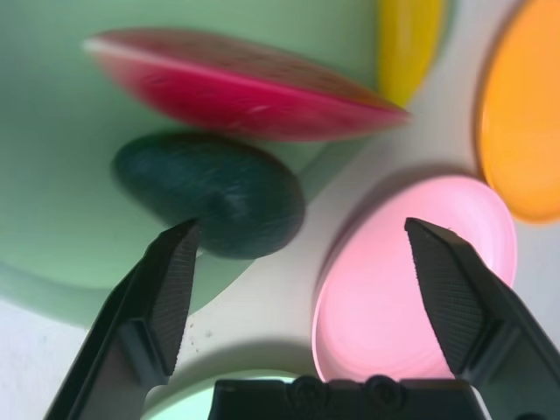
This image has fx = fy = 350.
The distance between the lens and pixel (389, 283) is 257 mm.
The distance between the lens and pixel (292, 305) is 239 mm.
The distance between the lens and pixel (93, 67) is 163 mm.
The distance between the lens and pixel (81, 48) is 159 mm.
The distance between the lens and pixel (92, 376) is 64 mm.
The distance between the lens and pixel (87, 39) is 158 mm.
